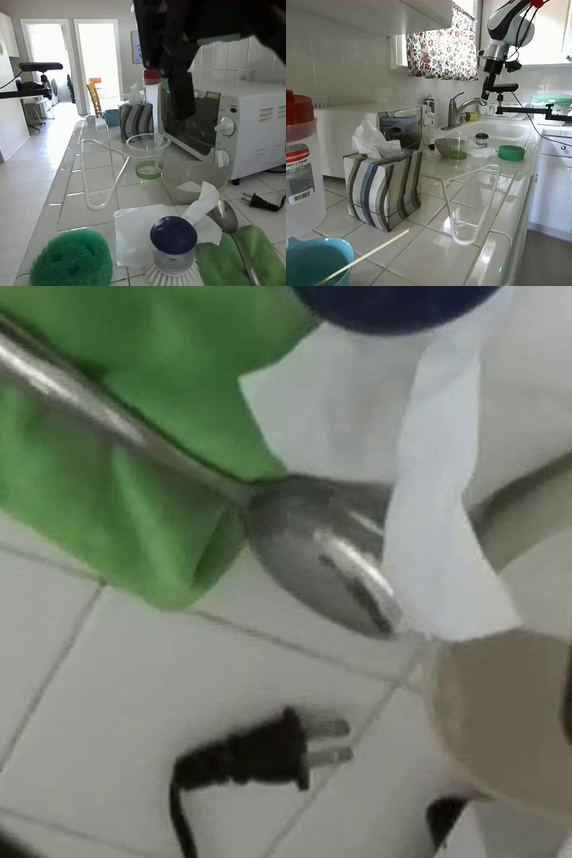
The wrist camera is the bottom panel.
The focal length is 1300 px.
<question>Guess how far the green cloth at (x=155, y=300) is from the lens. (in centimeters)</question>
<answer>about 36 centimeters</answer>
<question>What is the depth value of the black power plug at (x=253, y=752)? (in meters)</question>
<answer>about 0.47 meters</answer>
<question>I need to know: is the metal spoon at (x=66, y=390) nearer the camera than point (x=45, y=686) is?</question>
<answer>yes</answer>
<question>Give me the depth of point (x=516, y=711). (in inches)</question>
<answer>about 18 inches</answer>
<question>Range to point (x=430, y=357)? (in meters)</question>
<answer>about 0.36 meters</answer>
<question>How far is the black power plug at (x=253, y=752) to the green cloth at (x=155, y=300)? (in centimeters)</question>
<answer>about 18 centimeters</answer>
